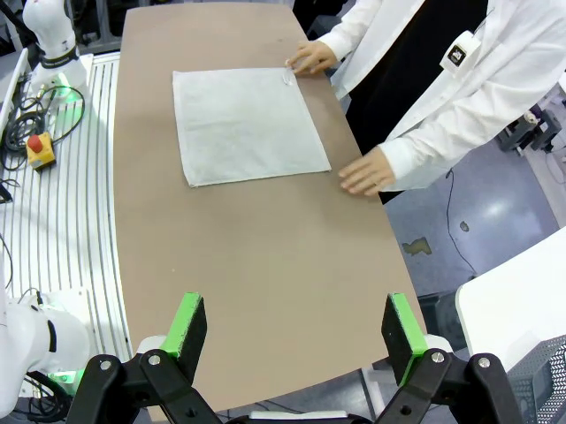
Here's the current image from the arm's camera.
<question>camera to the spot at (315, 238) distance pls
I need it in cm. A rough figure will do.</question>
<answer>67cm.</answer>
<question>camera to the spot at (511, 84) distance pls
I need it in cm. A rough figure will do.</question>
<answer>47cm.</answer>
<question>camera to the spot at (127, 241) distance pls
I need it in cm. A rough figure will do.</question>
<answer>57cm.</answer>
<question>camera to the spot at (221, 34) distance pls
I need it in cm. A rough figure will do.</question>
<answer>87cm.</answer>
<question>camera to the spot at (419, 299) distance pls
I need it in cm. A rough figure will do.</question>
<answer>132cm.</answer>
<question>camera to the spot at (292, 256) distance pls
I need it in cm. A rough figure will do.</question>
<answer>64cm.</answer>
